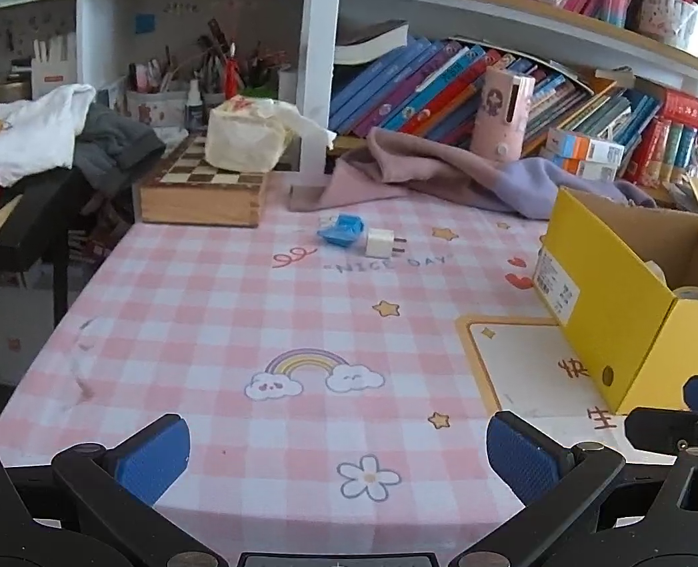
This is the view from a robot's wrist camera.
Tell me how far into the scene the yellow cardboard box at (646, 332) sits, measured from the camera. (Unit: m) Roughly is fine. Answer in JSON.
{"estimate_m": 0.34}
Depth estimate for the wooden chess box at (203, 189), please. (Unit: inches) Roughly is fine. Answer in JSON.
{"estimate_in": 22}
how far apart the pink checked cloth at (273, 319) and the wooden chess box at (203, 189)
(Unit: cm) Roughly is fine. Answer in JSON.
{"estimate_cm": 21}
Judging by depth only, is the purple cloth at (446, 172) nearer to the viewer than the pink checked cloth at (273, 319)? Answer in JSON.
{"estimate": false}
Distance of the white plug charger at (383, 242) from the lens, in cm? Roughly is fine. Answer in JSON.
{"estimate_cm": 55}
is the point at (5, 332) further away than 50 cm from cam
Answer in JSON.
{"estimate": true}
